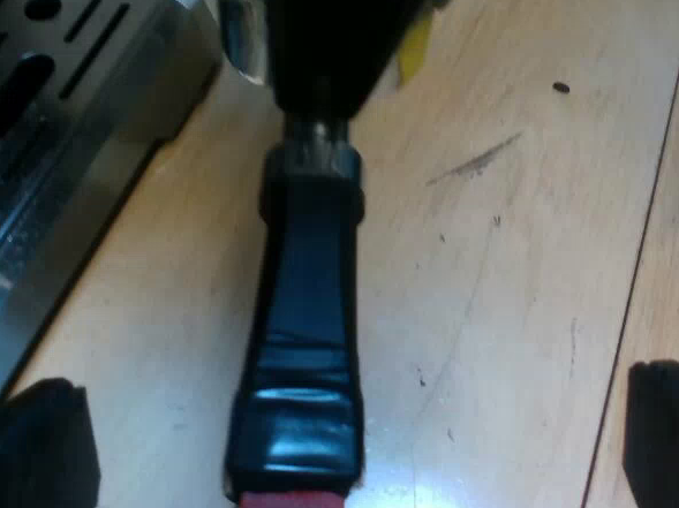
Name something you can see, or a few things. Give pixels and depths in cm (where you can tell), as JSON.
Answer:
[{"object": "handle", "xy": [308, 320]}, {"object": "espresso machine", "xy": [43, 146], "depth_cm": 31.6}]

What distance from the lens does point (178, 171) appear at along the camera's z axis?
37.6 centimetres

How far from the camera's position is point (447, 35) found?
0.428 meters

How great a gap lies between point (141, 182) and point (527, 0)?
262 millimetres

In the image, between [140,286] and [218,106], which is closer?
[140,286]

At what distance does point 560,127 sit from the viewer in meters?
0.394

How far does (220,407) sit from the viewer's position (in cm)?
31.4

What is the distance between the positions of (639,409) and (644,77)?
0.348 m

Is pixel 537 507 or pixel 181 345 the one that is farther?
pixel 181 345

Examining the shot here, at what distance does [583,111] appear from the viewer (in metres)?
0.400

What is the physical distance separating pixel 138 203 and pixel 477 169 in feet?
0.593

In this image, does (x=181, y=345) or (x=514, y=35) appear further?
(x=514, y=35)

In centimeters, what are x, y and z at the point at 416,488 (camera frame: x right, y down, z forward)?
(3.3, 10.1, 29.8)

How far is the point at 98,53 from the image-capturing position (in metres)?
0.343

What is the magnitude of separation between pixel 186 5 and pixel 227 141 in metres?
0.071

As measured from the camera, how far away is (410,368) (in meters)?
0.324

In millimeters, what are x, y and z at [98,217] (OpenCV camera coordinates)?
(-113, -17, 330)

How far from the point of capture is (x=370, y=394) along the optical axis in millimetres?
318
